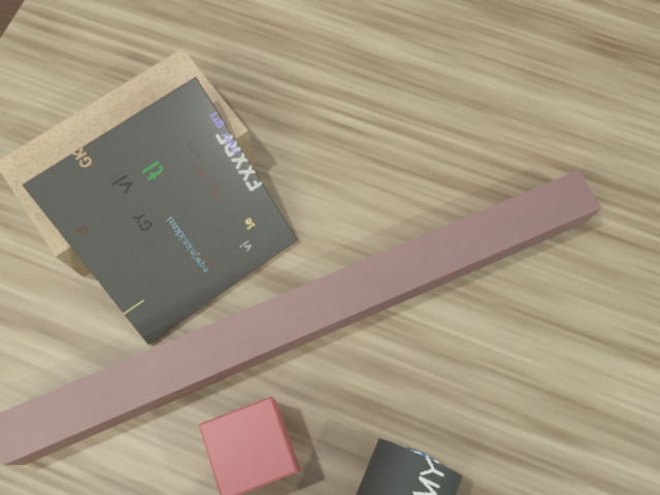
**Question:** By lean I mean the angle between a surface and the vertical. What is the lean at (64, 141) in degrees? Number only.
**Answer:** 90

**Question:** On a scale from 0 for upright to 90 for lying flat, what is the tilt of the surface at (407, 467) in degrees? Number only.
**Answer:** 74

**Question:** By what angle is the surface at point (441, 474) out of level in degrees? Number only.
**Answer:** 27

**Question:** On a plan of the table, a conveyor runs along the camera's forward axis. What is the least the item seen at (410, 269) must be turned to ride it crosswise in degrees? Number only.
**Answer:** 24

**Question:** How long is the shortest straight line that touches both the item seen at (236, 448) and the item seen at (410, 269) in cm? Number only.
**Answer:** 1.6

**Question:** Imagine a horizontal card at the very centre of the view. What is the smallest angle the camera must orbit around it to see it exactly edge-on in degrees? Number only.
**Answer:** 72

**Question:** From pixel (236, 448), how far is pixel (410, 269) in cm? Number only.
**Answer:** 9.5

